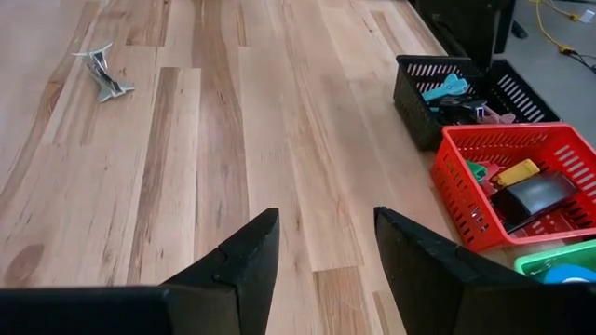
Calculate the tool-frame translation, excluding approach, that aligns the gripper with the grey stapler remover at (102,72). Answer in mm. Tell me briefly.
Shift 219mm left and 39mm up.

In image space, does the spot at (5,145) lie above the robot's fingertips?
Yes.

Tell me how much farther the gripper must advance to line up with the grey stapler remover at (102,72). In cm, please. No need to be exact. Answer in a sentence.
Projected onto the approach axis, the distance from the fingertips to the grey stapler remover at (102,72) comes to 23cm.

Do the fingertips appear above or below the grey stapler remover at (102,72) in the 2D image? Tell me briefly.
The fingertips appear below the grey stapler remover at (102,72) in the 2D image.

